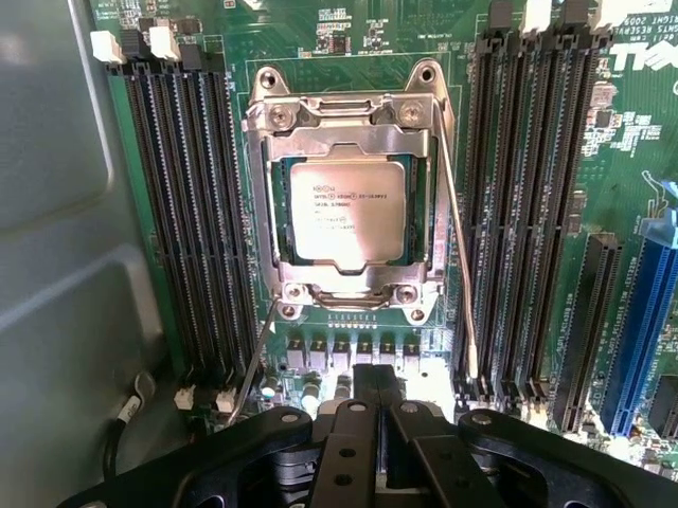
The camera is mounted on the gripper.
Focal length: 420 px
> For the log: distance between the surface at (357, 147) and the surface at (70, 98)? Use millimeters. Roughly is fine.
Roughly 100 millimeters.
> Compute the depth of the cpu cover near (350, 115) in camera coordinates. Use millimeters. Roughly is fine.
Roughly 145 millimeters.
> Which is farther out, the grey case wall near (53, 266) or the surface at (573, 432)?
The surface at (573, 432).
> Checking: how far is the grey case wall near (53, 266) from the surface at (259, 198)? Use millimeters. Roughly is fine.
Roughly 74 millimeters.
